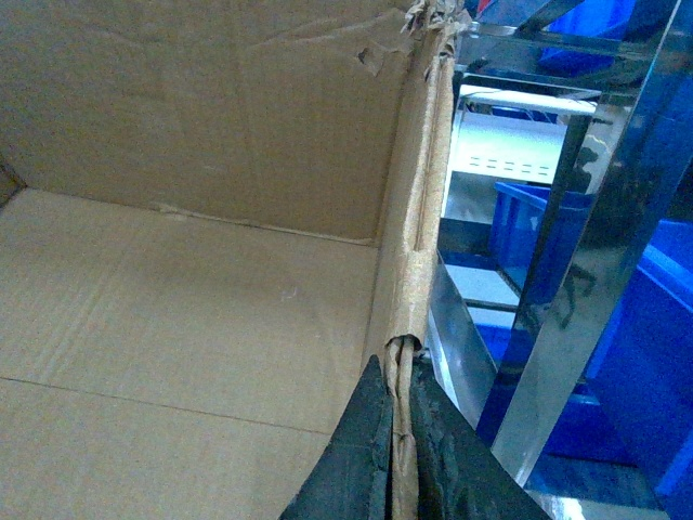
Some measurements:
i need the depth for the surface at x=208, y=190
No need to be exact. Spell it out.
thirty-one centimetres
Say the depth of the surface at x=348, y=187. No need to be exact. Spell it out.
twenty-eight centimetres
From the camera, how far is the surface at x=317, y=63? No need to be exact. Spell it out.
twenty-one centimetres
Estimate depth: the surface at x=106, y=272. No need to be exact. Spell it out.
thirty-one centimetres
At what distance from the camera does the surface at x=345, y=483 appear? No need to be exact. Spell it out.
six centimetres
